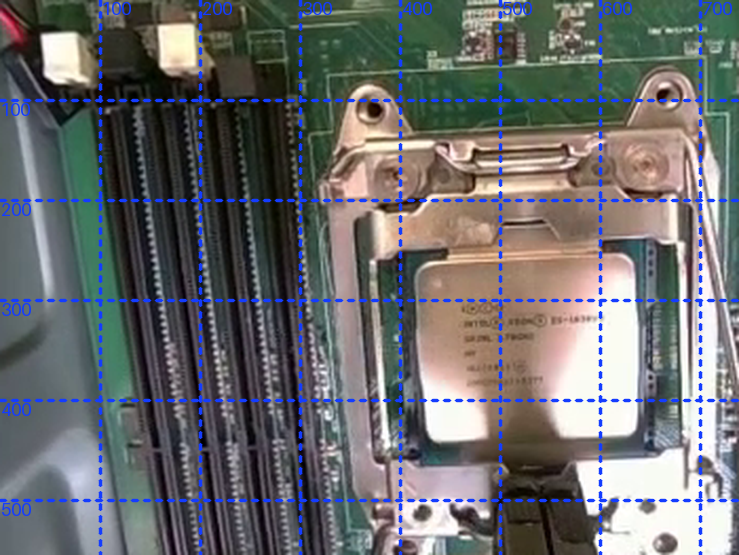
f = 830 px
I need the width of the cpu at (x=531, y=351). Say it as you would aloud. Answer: Four centimetres
